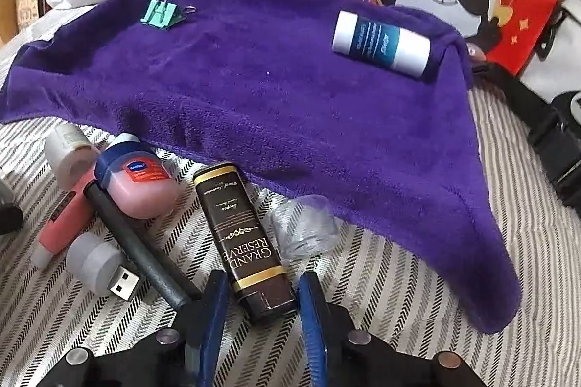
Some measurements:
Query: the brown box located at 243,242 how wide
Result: Around 2.1 centimeters
